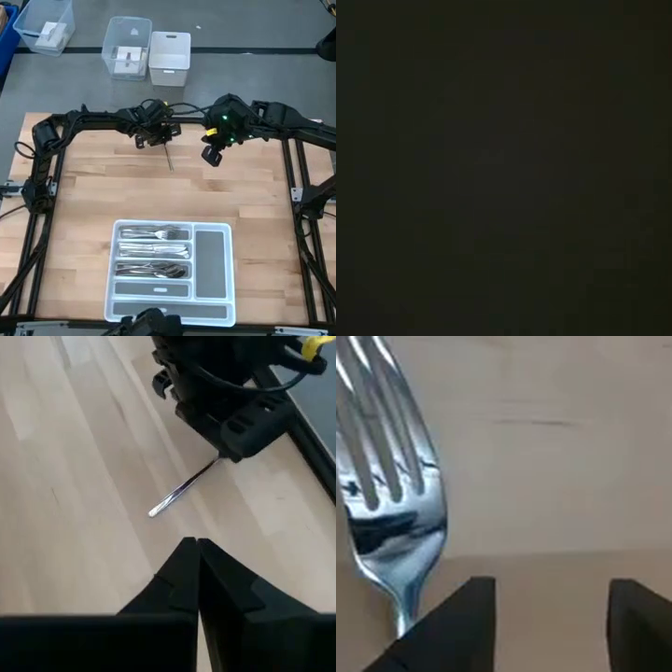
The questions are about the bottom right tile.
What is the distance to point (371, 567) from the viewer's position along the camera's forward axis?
0.398ft

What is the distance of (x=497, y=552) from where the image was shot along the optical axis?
0.476ft

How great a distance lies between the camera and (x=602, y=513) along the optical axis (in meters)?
0.161

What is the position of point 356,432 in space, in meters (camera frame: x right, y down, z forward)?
(-0.028, -0.014, 0.118)

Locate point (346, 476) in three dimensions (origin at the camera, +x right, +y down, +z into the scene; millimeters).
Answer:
(-30, -5, 118)

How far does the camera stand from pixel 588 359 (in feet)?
0.493

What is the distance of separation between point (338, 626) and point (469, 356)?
63mm

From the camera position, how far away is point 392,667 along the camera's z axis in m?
0.071

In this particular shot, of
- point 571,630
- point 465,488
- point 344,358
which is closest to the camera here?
point 344,358

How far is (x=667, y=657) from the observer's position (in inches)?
3.05

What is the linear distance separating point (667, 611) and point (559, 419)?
2.69 inches

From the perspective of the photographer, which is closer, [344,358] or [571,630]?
[344,358]

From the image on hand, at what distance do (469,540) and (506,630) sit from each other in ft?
0.084

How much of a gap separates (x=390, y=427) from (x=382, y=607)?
38mm

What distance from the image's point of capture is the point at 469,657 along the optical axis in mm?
74

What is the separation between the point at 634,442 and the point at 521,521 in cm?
3.9

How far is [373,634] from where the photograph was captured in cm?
13.0

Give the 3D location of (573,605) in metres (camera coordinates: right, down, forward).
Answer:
(0.017, 0.026, 0.160)

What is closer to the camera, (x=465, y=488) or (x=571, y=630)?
(x=465, y=488)

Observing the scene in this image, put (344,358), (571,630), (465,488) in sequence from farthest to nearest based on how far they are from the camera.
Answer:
(571,630) → (465,488) → (344,358)

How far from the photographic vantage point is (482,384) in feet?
0.446

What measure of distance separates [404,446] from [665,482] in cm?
8.0
